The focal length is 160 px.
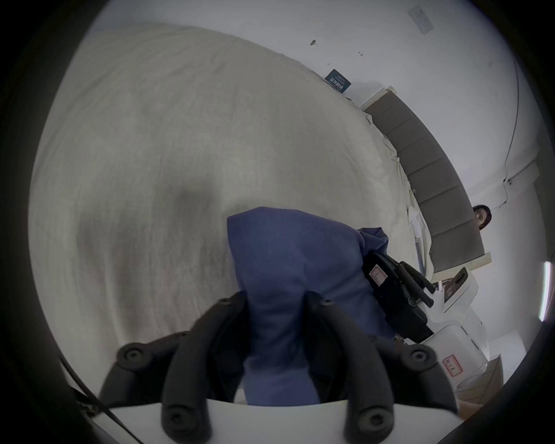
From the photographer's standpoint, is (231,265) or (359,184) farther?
(359,184)

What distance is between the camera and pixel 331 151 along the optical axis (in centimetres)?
28.8

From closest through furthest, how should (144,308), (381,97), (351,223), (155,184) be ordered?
(144,308) < (155,184) < (351,223) < (381,97)

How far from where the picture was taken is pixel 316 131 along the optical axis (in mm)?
284

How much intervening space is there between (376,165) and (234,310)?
0.54 metres

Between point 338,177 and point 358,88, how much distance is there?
1.13 meters

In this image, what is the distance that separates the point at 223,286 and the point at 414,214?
2.216 ft

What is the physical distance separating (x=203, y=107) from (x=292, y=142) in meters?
0.13

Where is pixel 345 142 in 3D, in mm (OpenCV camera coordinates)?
(164, -194, 349)

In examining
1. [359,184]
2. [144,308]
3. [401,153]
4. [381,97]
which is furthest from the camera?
[381,97]

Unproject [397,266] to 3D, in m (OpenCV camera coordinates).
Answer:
(0.141, 0.052, 0.156)

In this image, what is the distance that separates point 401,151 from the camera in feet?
2.19

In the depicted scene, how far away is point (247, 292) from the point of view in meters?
0.10

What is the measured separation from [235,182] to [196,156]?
0.04 metres

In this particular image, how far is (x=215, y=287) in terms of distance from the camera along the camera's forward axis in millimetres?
109

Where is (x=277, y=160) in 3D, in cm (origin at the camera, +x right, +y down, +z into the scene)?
(0.0, -7.5, 19.1)

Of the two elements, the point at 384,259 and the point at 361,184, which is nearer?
the point at 384,259

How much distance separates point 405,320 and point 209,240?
203mm

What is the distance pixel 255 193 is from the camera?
0.515 feet

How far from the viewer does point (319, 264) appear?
139mm

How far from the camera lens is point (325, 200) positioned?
220 millimetres

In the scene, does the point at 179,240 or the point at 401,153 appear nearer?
the point at 179,240

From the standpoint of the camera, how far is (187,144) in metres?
0.13
